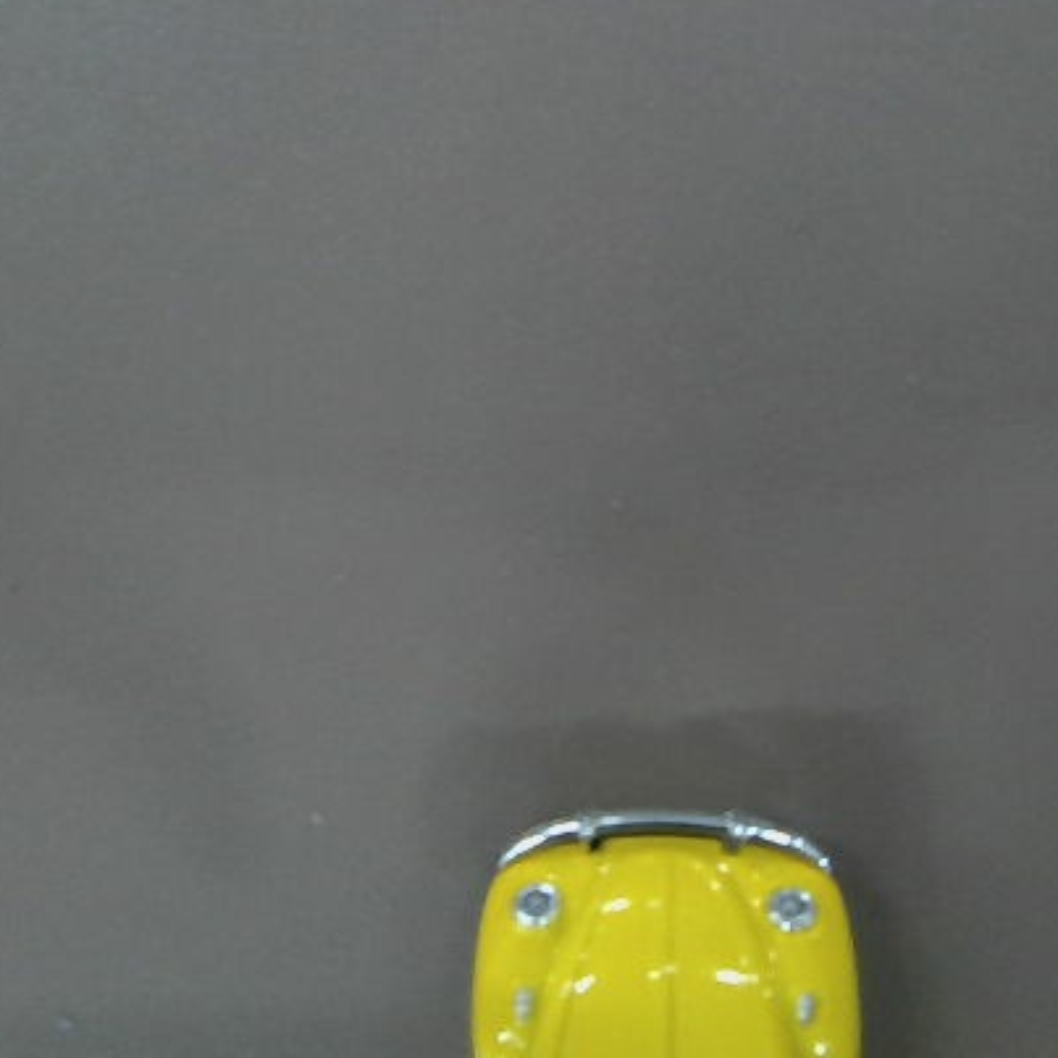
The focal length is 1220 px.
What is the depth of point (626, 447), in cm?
16.8
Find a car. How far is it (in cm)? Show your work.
Location: (647, 933)
Edges: (479, 934), (849, 934)
Size in the image = 849 - 479 = 370 px
Physical size ≈ 4.5 cm
Distance = focal length × physical size / size in the image = 1220 × 4.5 / 370 = 14.8 cm
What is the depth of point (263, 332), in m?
0.170
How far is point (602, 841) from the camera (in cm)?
16.1
